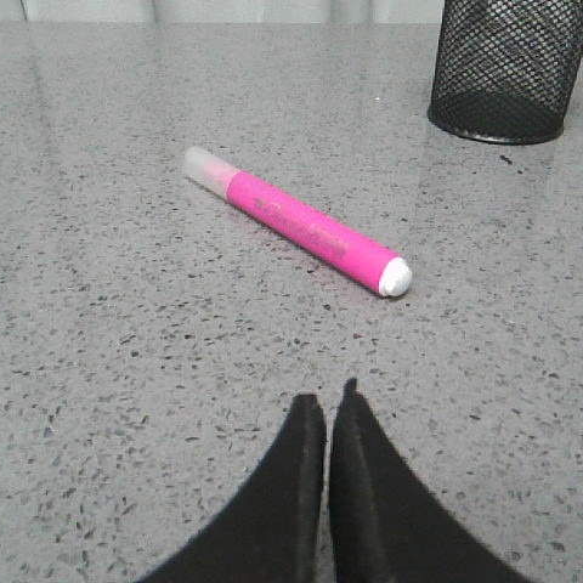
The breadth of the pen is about 1.5 cm.
